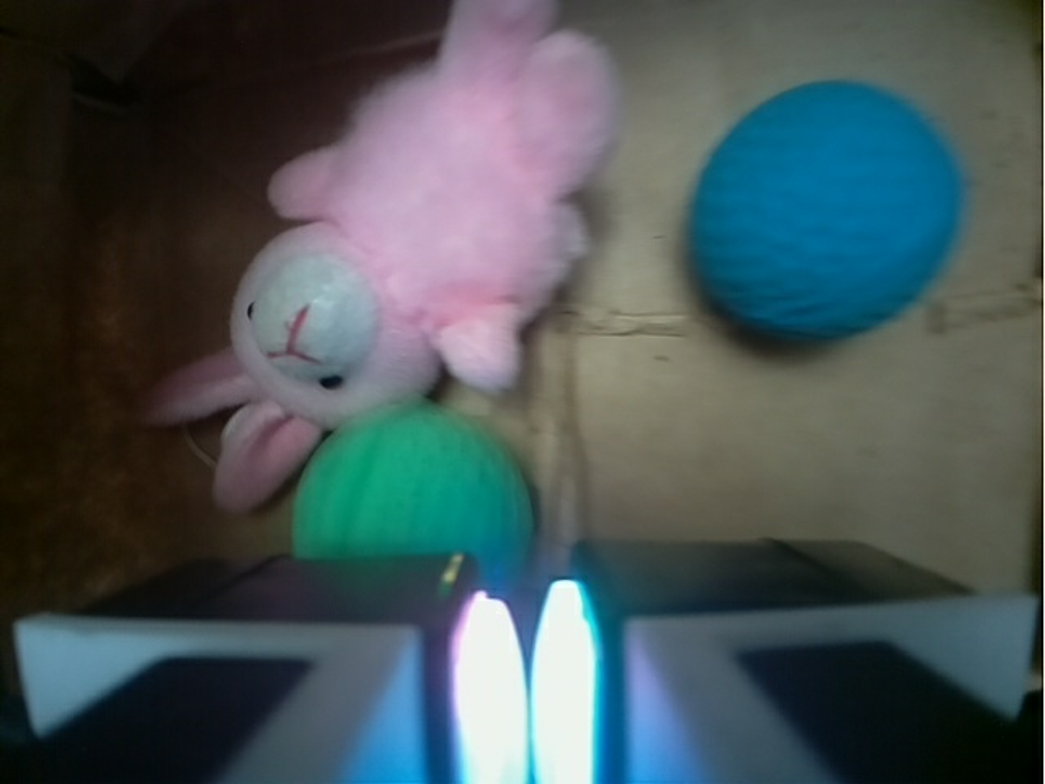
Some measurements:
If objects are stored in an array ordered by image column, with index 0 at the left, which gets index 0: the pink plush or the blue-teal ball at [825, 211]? The pink plush
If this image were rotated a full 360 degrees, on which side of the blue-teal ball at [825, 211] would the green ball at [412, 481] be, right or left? Left
